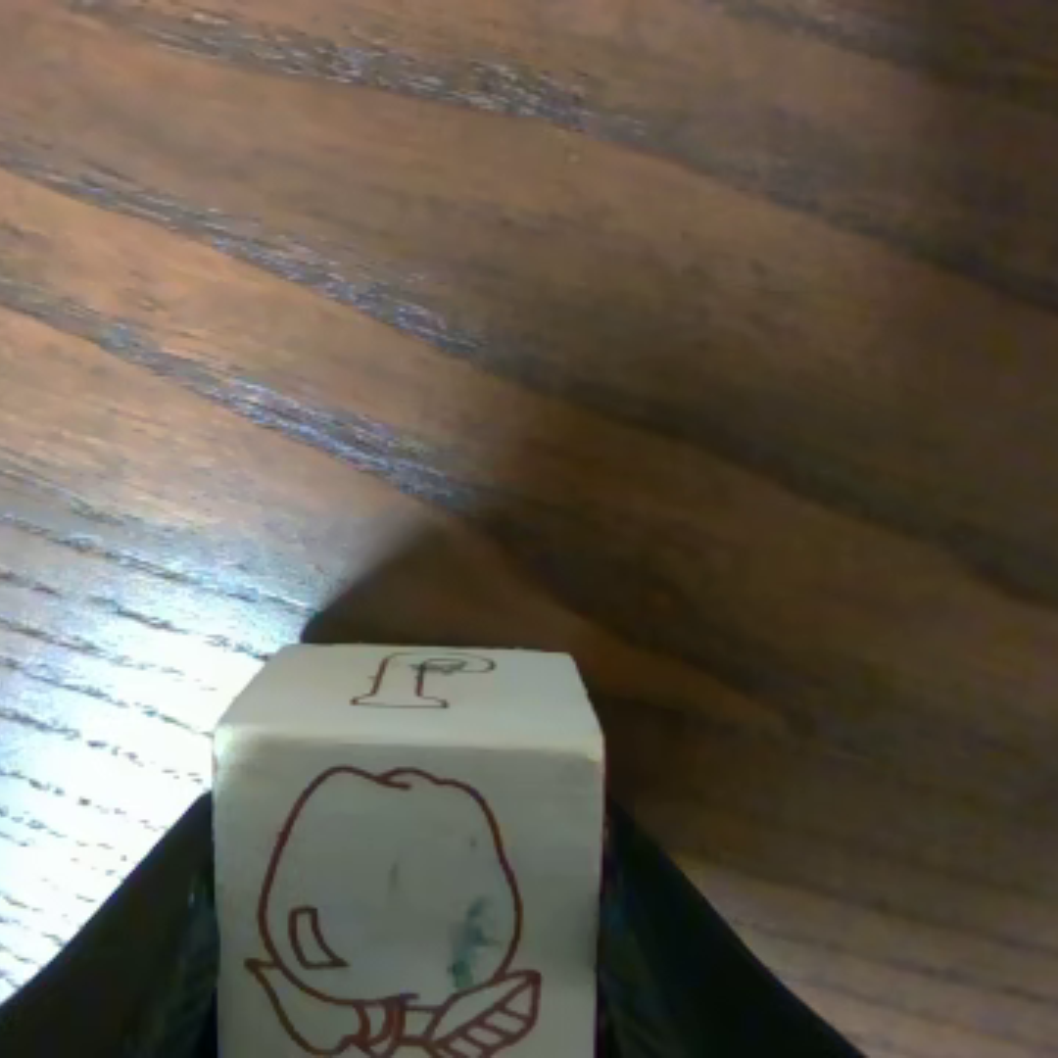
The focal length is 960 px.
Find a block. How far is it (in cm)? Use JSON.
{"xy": [409, 759], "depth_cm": 7.4}
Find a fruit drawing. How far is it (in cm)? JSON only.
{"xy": [389, 909], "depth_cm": 7.5}
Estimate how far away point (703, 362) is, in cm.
9.5
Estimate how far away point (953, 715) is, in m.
0.095
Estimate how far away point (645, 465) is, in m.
0.097
